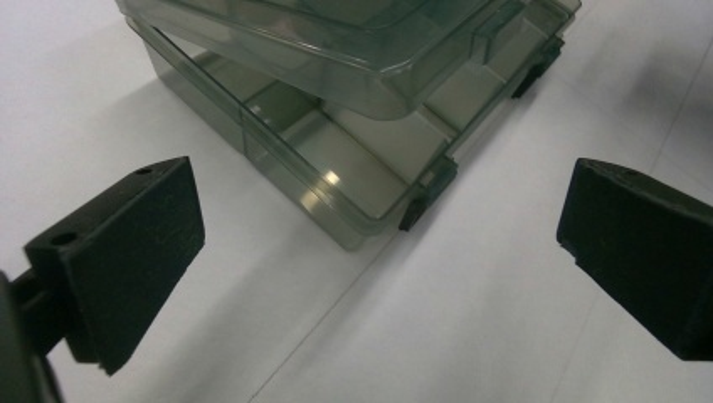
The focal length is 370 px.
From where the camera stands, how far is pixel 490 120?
209 millimetres

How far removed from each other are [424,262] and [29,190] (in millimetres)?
162

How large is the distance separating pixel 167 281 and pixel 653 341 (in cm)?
21.0

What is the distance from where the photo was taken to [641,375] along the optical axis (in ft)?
0.53

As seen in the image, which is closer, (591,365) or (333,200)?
(333,200)

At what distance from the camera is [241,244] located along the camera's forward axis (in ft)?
0.49

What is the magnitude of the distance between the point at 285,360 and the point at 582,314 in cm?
13.7

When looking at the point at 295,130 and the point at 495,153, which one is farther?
the point at 495,153

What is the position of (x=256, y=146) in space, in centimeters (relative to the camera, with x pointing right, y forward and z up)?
(-3.9, 14.5, 2.1)

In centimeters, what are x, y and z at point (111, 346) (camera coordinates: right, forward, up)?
(-4.1, 6.1, -2.5)

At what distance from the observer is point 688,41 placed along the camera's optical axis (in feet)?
0.98

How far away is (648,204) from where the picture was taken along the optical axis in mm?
68

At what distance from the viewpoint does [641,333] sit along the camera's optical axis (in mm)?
171

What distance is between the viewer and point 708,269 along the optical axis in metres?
0.06

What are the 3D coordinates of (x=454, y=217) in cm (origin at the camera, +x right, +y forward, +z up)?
(4.8, 17.6, -0.8)

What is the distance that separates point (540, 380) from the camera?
0.15 metres

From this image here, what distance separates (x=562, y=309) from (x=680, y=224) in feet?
0.40

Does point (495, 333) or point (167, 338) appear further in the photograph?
point (495, 333)

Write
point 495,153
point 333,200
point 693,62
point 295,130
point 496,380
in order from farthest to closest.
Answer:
point 693,62 > point 495,153 > point 295,130 > point 496,380 > point 333,200

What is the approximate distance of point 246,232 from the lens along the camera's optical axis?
152 mm

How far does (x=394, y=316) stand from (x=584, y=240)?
85 millimetres

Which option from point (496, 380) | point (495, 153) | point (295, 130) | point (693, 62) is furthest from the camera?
point (693, 62)

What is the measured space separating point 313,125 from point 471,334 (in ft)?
0.39
